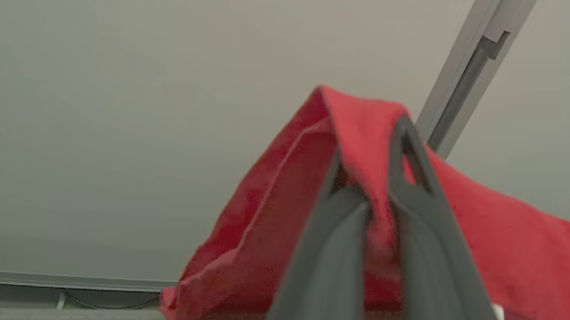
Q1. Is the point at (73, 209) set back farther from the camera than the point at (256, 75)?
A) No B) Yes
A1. B)

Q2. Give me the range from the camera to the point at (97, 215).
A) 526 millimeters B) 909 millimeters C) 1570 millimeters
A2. A)

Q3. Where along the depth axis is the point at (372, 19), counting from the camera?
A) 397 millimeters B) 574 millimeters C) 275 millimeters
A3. A)

